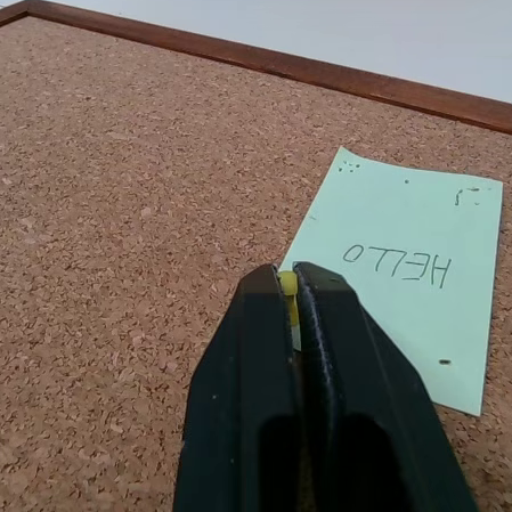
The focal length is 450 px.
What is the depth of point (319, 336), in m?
0.07
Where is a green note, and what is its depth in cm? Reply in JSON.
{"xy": [409, 235], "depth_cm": 12.4}
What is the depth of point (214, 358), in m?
0.07
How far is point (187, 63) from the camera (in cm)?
21.0
